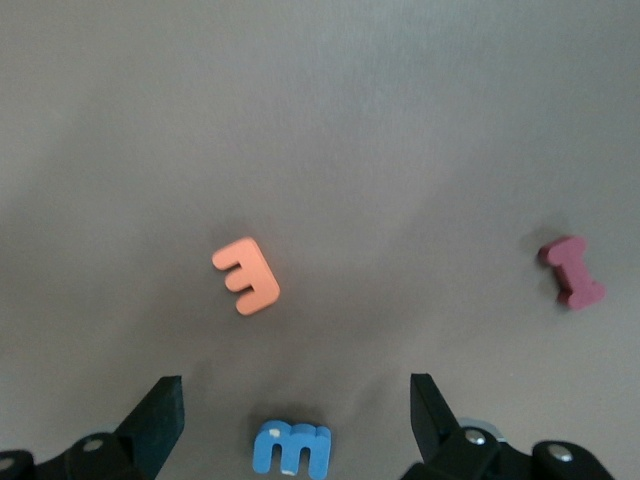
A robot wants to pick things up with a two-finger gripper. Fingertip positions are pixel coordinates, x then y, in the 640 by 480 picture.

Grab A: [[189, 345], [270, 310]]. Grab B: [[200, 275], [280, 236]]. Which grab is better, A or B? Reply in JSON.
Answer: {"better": "B", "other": "finger_hits_object"}

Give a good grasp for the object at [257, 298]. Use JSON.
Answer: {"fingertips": [[208, 294], [291, 253]]}

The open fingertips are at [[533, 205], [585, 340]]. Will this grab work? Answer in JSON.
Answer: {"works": true}

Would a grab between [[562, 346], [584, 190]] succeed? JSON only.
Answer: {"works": true}

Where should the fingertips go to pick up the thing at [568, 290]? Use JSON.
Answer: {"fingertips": [[554, 338], [589, 200]]}

